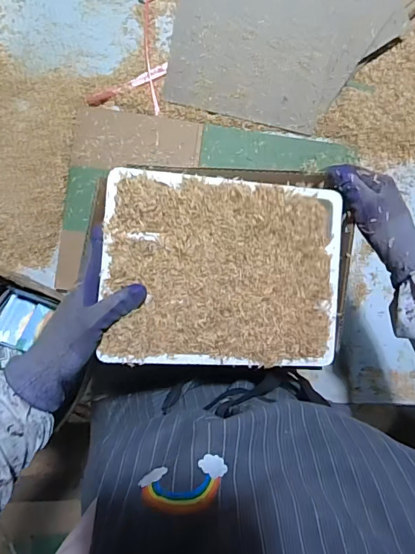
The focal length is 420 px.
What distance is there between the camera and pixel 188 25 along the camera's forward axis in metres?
0.619

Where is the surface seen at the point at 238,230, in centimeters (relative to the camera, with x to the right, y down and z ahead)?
(3.0, -4.6, 41.0)

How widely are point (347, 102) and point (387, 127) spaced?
0.076 m

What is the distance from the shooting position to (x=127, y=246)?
0.394 metres

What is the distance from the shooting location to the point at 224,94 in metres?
0.646

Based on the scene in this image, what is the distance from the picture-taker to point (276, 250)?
1.370ft

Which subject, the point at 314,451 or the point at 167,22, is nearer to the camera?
the point at 314,451

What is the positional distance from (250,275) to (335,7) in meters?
0.480

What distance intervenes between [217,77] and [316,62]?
15.3cm

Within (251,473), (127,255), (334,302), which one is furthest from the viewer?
(334,302)

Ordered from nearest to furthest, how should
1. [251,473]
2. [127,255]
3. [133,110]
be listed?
[251,473] < [127,255] < [133,110]

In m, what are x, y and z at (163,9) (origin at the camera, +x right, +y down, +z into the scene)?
(-0.069, -0.419, 0.655)

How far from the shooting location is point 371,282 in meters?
0.669

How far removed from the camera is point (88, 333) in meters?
0.362

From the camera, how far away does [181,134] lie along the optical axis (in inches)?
24.98

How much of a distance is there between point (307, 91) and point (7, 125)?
18.17 inches

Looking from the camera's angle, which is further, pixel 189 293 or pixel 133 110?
pixel 133 110

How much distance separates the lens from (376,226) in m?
0.442

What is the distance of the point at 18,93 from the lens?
632 millimetres

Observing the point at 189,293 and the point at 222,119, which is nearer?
the point at 189,293

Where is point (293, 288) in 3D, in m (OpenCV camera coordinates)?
(0.087, 0.012, 0.424)

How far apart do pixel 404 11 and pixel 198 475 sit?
0.730 meters

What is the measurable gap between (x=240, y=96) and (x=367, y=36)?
212mm
